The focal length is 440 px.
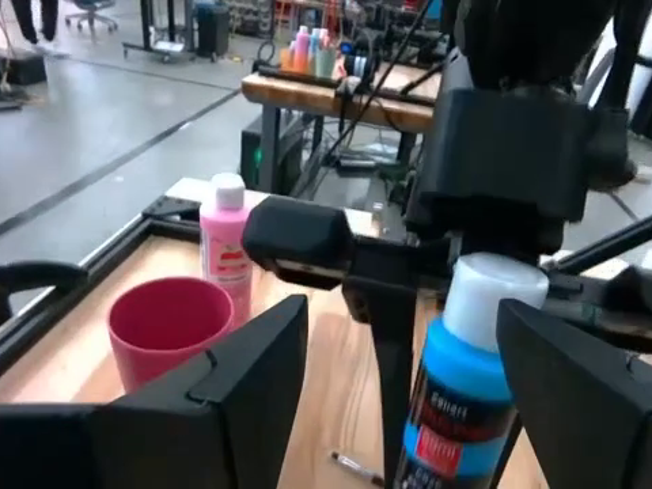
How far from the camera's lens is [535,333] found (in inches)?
3.21

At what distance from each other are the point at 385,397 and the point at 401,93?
156.1 cm

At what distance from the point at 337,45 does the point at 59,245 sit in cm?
147.5

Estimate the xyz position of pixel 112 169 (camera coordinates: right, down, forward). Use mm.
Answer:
(-1269, -450, 2744)

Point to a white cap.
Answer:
(492,294)

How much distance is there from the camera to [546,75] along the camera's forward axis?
16.6 centimetres

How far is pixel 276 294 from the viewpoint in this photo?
1.741 ft

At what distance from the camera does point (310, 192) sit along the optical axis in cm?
235.3

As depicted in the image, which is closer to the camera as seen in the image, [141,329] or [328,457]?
[141,329]

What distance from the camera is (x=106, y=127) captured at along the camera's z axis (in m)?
3.307

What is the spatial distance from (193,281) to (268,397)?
25.9 cm

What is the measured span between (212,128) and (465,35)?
11.965 feet

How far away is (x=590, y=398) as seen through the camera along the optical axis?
0.215 feet

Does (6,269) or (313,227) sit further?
(6,269)

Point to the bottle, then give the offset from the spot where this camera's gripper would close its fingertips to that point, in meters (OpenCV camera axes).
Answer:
(462,394), offset (0.021, 0.025, 0.020)

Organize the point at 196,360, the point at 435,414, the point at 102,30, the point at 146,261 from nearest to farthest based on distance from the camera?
1. the point at 196,360
2. the point at 435,414
3. the point at 146,261
4. the point at 102,30

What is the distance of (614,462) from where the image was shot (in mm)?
60

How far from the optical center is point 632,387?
59mm

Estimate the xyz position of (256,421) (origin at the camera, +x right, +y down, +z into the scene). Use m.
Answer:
(-0.011, 0.029, 0.073)
